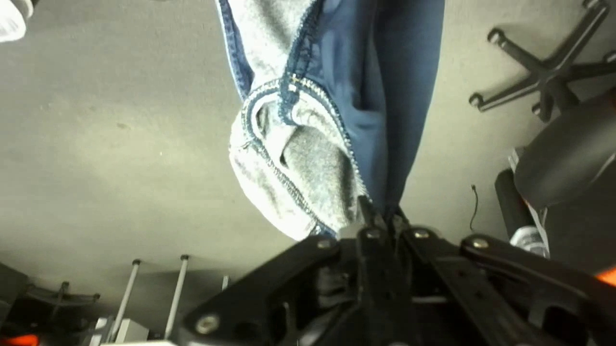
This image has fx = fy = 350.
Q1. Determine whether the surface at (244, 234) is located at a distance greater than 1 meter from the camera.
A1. yes

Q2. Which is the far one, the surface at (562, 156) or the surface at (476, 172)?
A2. surface at (476, 172)

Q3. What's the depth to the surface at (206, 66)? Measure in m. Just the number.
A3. 1.64

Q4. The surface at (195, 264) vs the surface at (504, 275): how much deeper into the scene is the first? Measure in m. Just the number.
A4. 3.05

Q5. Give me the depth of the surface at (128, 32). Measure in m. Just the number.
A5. 1.51

